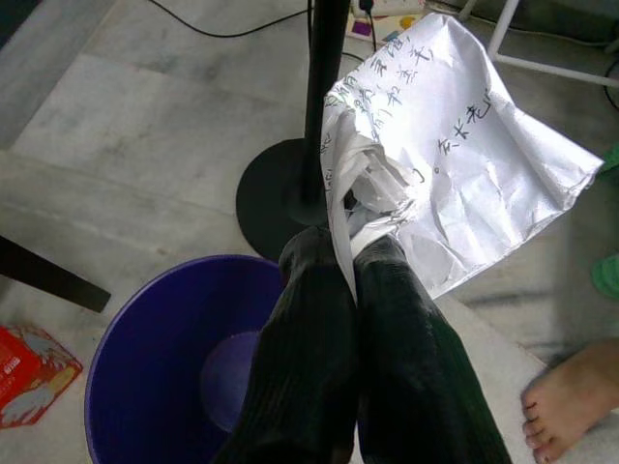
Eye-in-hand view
- depth from camera for the spot at 407,197
- approximately 8.7 cm
- What depth does the camera see the spot at 26,212 at?
- approximately 75.2 cm
- I'm checking: the spot at 163,97 further than 200 cm from the camera?
- no
- Distance from the spot at 163,97 to the spot at 407,197?
- approximately 88.8 cm
- Compute the depth of the spot at 195,417 in camera coordinates.
- approximately 58.2 cm
